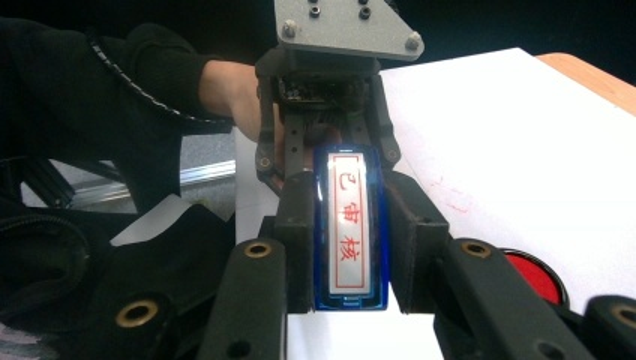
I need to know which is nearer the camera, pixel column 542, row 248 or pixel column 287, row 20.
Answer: pixel column 287, row 20
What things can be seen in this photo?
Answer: A blue stamp with a white label, black gripper jaws, a person's arm in a dark sleeve, white paper, and a round red ink pad.
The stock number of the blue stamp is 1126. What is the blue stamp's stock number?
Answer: 1126
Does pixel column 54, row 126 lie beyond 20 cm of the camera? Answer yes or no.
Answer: yes
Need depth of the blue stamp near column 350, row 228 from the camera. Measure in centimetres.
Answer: 8.8 cm
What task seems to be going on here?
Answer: A gripper is holding a stamp over white paper, apparently to stamp it.
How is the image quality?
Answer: Slightly soft and grainy, with dark areas
